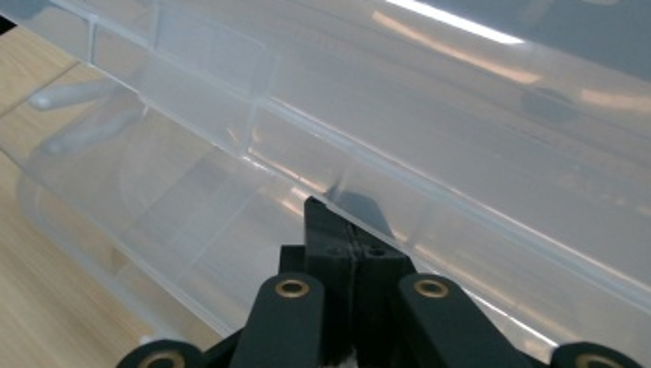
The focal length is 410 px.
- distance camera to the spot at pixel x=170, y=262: 11.7 in
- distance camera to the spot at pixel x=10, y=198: 13.0 in
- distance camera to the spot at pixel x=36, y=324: 10.6 in
